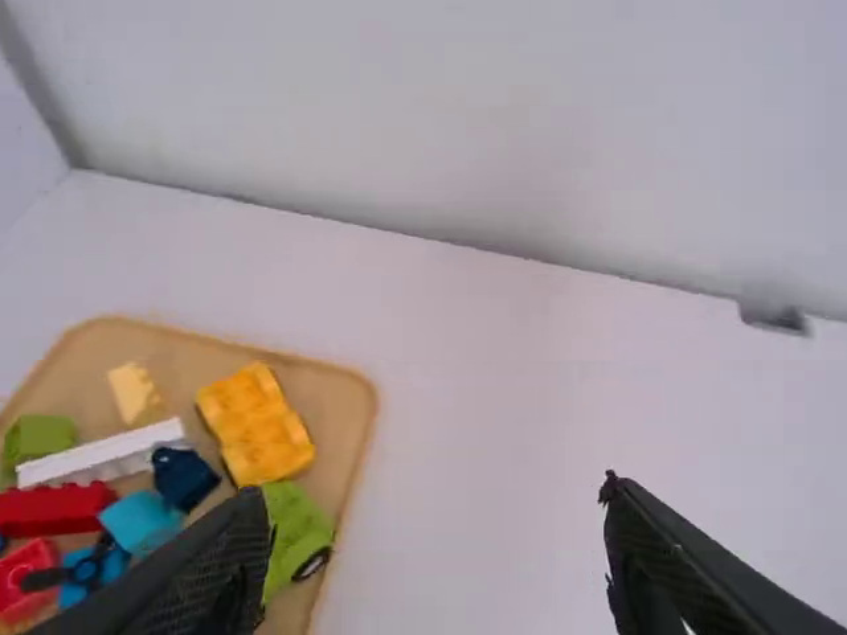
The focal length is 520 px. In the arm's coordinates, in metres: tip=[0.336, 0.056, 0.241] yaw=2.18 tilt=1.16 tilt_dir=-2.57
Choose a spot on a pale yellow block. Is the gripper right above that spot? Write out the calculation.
Pale yellow block: at (134, 392)
Where the gripper would land: below the image
Error right in the image ~ -0.201 m
Error up in the image ~ 0.167 m
Image right, in the arm's axes = (cos(yaw), sin(yaw)) = (cos(2.18), sin(2.18)) = (-0.572, 0.820)
Image up, in the arm's axes = (-sin(yaw), cos(yaw)) = (-0.820, -0.572)
Move = error right * image right + error up * image up = -0.201 * (-0.572, 0.820) + 0.167 * (-0.820, -0.572) = (-0.022, -0.260) m
Target = tip + move = (0.336, 0.056) + (-0.022, -0.260) = (0.314, -0.204) m
Distance to move = sqrt((-0.022)**2 + (-0.260)**2) = 0.261 m
Lined up (within 0.02 m)? 0.261 >= 0.02, so no
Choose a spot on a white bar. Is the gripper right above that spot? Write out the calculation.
White bar: at (107, 457)
Where the gripper would land: below the image
Error right in the image ~ -0.195 m
Error up in the image ~ 0.113 m
Image right, in the arm's axes = (cos(yaw), sin(yaw)) = (cos(2.18), sin(2.18)) = (-0.572, 0.820)
Image up, in the arm's axes = (-sin(yaw), cos(yaw)) = (-0.820, -0.572)
Move = error right * image right + error up * image up = -0.195 * (-0.572, 0.820) + 0.113 * (-0.820, -0.572) = (0.019, -0.225) m
Target = tip + move = (0.336, 0.056) + (0.019, -0.225) = (0.355, -0.169) m
Distance to move = sqrt(0.019**2 + (-0.225)**2) = 0.226 m
Lined up (within 0.02 m)? 0.226 >= 0.02, so no
